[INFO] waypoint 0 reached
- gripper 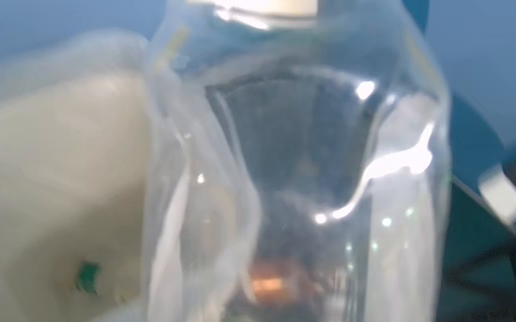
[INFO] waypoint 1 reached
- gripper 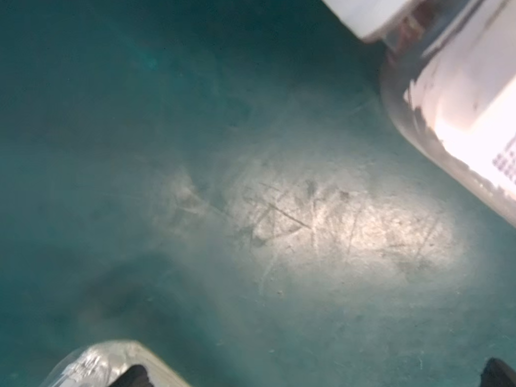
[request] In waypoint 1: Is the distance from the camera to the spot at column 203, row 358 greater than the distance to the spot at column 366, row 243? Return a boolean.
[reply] true
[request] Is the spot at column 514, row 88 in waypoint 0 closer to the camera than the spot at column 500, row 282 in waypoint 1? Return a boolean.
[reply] false
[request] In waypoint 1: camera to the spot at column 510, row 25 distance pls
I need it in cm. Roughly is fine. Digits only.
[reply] 7
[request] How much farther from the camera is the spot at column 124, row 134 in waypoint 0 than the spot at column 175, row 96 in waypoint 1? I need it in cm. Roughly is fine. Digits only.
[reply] 22
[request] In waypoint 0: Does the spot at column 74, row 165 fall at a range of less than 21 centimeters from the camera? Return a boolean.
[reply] false
